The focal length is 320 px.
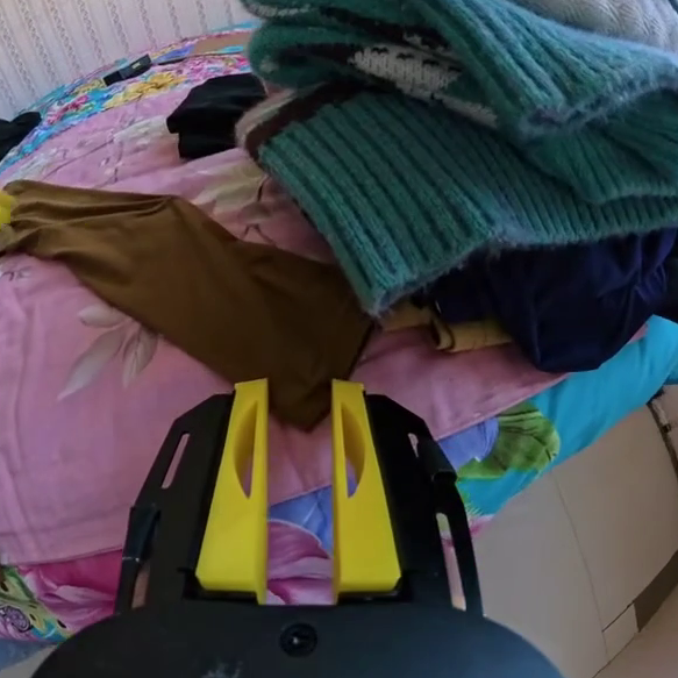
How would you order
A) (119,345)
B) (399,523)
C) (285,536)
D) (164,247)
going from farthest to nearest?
(164,247), (119,345), (285,536), (399,523)

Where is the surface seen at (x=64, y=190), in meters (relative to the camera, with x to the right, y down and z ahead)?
(-0.328, -0.200, 0.294)

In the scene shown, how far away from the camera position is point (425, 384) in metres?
0.172

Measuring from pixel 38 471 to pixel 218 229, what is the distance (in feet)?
0.683

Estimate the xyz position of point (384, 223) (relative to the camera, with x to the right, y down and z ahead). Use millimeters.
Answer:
(16, -40, 111)

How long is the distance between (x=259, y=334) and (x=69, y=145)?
53.7cm

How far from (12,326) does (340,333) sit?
268mm

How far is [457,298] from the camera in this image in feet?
0.520

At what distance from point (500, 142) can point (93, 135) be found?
0.573m

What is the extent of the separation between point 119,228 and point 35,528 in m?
0.244

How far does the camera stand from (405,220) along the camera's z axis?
0.110 metres

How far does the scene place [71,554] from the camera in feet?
0.391

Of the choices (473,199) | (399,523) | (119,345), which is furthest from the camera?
(119,345)

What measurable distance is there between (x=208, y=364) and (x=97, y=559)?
0.135m

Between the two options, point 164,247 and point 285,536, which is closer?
point 285,536

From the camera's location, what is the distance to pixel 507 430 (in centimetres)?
18.1

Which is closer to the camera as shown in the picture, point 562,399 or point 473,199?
point 473,199

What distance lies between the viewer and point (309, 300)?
0.193 metres

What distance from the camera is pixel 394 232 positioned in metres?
0.110

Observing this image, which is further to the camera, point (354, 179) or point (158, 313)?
point (158, 313)

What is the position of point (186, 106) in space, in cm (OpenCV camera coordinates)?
(-16.9, -28.3, 31.1)

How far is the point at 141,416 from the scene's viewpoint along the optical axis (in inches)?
6.12

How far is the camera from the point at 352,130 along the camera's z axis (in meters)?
0.121
